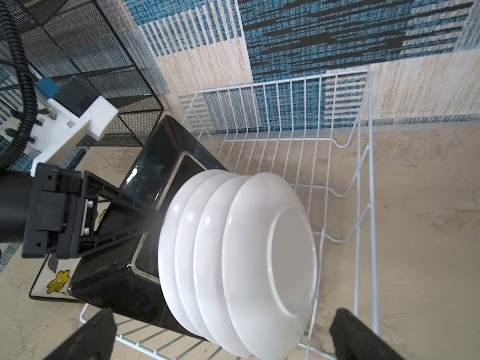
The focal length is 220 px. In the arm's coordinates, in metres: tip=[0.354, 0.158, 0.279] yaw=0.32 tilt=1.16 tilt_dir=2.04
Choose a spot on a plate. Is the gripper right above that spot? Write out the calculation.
Plate: pixel (268, 256)
Going straight down, the gripper lands at: (276, 359)
Gap right in the picture ≈ 0.012 m, after correcting for the viewing angle (in raw pixels, the point is left of the landing spot)
Gap up in the picture ≈ 0.073 m
Picture right, in the arm's axes = (cos(yaw), sin(yaw)) = (cos(0.32), sin(0.32)) = (0.949, 0.315)
Picture up, in the arm's axes = (-sin(yaw), cos(yaw)) = (-0.315, 0.949)
Move = gap right × picture right + gap up × picture up = 0.012 × (0.949, 0.315) + 0.073 × (-0.315, 0.949) = (-0.012, 0.073) m
Target = tip + move = (0.354, 0.158) + (-0.012, 0.073) = (0.342, 0.231) m
Length of the move = √((-0.012)² + 0.073²) = 0.074 m
Lined up (within 0.02 m)? 0.074 ≥ 0.02, so no
